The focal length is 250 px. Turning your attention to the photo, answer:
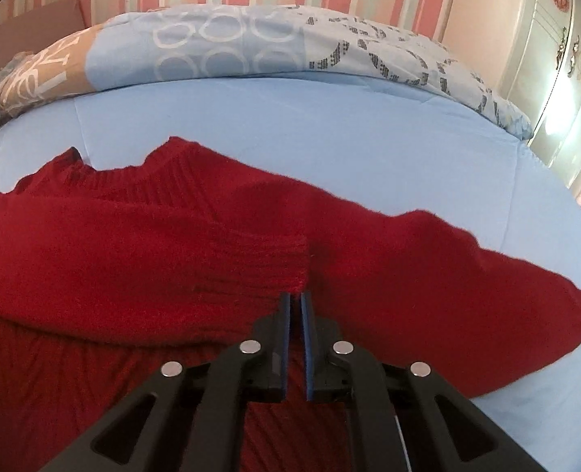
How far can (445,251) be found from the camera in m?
0.155

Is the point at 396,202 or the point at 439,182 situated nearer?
the point at 396,202

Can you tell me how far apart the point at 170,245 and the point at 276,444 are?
0.118m

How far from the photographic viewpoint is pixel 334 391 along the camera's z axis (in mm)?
62

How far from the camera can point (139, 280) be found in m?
0.116

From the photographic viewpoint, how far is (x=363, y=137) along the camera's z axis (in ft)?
0.902

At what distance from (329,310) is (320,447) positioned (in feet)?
0.242

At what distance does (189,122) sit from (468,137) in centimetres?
45.9

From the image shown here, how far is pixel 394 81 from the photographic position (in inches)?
16.01

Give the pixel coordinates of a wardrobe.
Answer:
(568, 59)

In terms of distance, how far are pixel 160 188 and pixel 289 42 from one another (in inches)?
15.12

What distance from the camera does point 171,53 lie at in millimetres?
345

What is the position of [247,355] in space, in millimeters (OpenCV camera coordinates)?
(-14, 37, 71)

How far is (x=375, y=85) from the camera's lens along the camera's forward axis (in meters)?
0.411

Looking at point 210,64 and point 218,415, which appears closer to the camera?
point 218,415

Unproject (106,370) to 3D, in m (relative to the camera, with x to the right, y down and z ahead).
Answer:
(-0.094, 0.068, 0.087)

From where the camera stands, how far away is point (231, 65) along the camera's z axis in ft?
1.249

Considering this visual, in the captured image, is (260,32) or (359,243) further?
(260,32)
